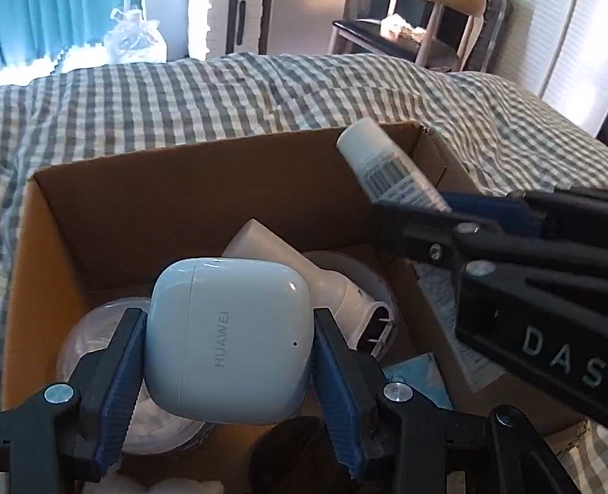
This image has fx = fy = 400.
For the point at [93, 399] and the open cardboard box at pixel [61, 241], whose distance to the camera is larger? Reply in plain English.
That's the open cardboard box at pixel [61, 241].

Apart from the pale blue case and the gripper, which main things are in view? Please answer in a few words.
Cardboard box, checked cloth, white tube, chair

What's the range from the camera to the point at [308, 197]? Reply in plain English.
About 23.2cm.

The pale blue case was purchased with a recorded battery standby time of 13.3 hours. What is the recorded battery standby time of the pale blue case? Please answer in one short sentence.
The recorded battery standby time is 13.3 hours.

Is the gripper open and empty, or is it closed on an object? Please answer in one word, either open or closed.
Closed

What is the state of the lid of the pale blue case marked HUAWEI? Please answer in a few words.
The lid is shut

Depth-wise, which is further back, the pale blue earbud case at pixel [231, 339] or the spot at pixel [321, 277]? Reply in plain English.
That would be the spot at pixel [321, 277].

